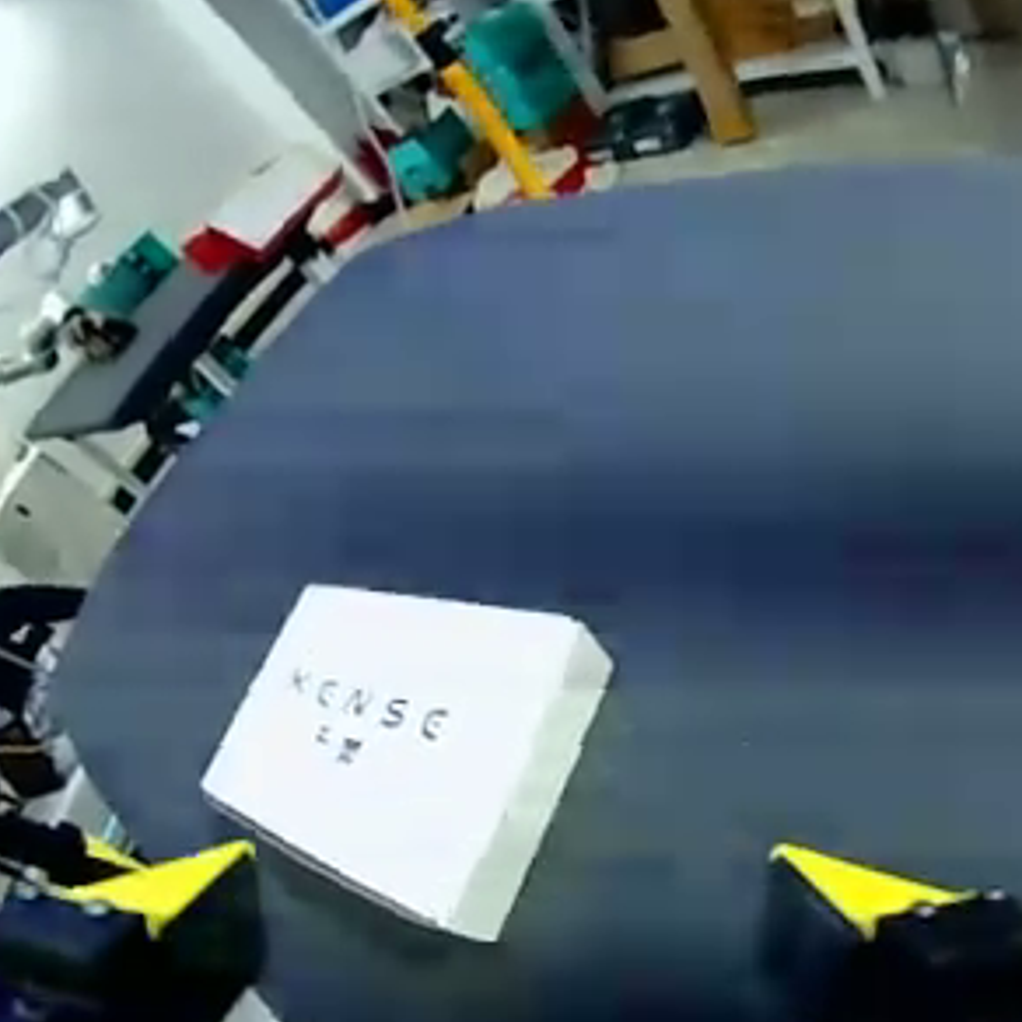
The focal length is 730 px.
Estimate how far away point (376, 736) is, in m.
0.349
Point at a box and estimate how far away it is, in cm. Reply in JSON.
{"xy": [407, 750], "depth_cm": 33.4}
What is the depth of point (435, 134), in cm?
257.5
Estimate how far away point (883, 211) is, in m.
0.423
